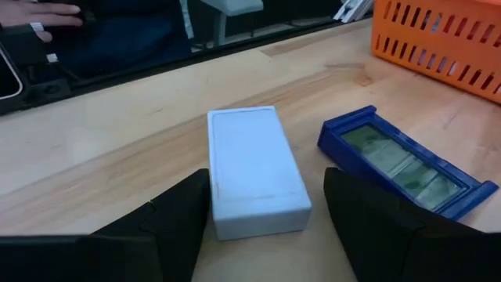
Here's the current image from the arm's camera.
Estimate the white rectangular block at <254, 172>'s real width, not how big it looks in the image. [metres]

0.033 m wide.

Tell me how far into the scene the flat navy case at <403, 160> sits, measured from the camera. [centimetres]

About 10.8 cm.

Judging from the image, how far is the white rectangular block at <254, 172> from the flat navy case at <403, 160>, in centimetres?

About 6.4 cm.

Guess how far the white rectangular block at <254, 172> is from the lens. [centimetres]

Close to 9.7 cm.

